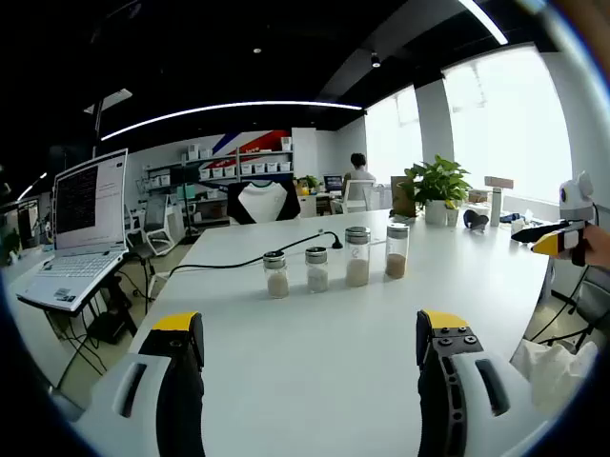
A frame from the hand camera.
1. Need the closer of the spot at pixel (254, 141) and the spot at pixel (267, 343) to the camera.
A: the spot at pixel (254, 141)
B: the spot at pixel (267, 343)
B: the spot at pixel (267, 343)
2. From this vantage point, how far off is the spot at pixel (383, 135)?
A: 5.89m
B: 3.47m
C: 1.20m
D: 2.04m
B: 3.47m
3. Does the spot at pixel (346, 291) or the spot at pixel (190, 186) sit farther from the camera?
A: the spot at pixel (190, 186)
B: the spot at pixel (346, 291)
A: the spot at pixel (190, 186)
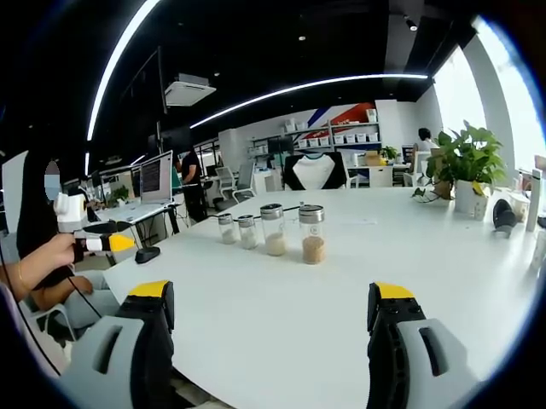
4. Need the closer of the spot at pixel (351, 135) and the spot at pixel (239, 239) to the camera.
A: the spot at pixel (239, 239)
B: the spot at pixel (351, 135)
A: the spot at pixel (239, 239)
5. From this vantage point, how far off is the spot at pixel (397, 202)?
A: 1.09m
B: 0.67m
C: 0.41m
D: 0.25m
B: 0.67m
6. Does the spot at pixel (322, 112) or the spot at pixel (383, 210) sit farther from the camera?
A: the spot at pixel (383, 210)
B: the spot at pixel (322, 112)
B: the spot at pixel (322, 112)
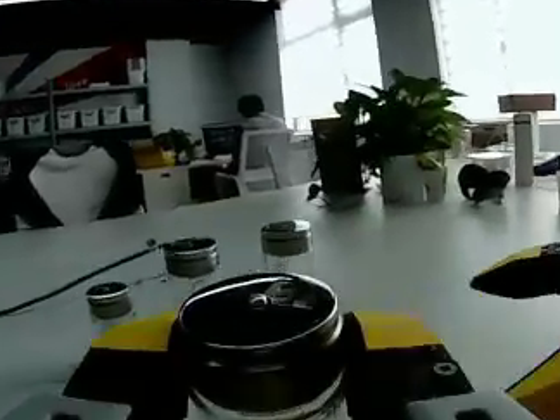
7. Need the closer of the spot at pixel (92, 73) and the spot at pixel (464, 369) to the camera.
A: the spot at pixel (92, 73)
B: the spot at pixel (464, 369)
B: the spot at pixel (464, 369)
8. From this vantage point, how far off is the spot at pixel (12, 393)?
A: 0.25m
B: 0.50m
A: 0.25m
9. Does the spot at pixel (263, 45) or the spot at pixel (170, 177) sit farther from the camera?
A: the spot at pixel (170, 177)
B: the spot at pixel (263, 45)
B: the spot at pixel (263, 45)
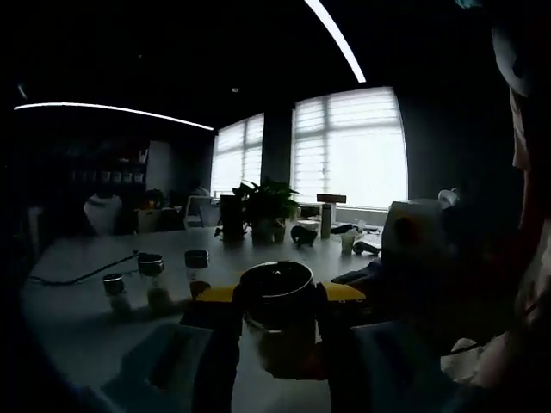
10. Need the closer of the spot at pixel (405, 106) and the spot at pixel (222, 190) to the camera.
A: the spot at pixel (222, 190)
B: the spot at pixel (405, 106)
B: the spot at pixel (405, 106)
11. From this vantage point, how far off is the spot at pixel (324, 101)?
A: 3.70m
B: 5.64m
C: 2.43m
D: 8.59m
C: 2.43m
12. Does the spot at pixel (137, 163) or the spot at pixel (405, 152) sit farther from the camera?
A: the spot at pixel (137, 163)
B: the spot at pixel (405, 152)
A: the spot at pixel (137, 163)
